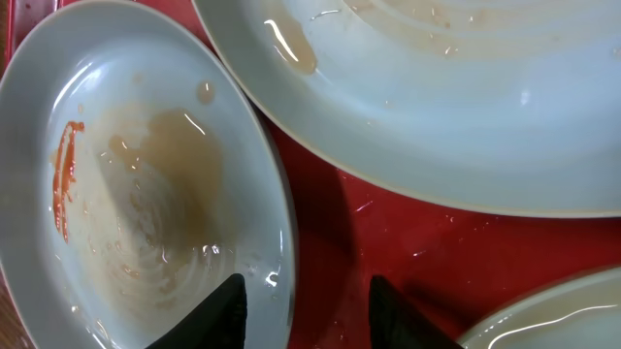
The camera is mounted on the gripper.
**Question:** Give me the depth of the spot at pixel (542, 264). Use cm. Roughly is fine.
**Answer:** 9 cm

**Question:** Which one is more distant from the lens: the spot at pixel (50, 149) or the spot at pixel (506, 243)?
**Answer:** the spot at pixel (50, 149)

**Question:** How far is the spot at pixel (525, 227) from me, looking through this camera (cm)? Roughly is fine.
**Answer:** 9 cm

**Question:** Camera distance of the spot at pixel (428, 98) (cm)? Roughly is fine.
**Answer:** 9 cm

